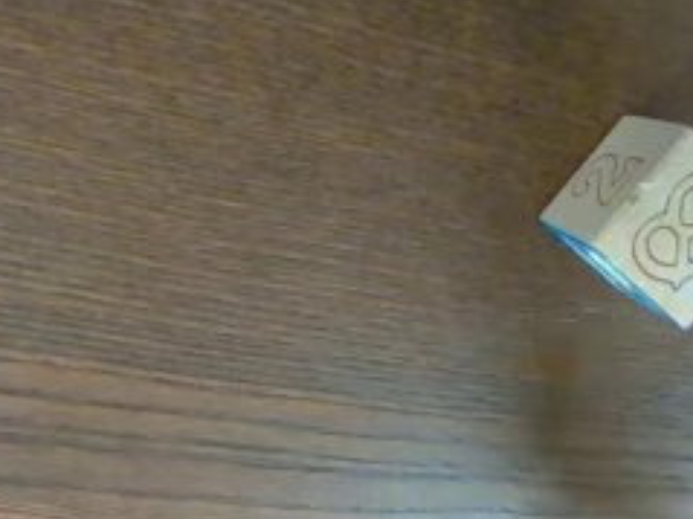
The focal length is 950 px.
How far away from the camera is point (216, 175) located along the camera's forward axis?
20.2 cm

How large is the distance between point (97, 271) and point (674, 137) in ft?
0.40

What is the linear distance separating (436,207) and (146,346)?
7.2 cm

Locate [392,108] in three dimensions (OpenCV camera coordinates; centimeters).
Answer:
(1.0, -3.3, 20.5)

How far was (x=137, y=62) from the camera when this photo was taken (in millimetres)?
195

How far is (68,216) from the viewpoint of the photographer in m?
0.20

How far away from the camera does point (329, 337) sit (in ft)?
0.70

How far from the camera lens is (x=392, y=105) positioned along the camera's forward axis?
205 mm

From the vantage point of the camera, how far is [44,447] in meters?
0.21

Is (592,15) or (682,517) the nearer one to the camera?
(592,15)

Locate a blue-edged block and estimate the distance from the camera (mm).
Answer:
(656, 218), 187 mm

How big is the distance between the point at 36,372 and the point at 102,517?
3.8cm

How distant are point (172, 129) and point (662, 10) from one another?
11.1 centimetres

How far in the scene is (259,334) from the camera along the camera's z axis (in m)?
0.21

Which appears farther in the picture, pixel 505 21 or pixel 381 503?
pixel 381 503

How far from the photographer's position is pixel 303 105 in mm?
202

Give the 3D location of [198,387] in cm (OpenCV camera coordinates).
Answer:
(-3.3, 2.9, 21.2)
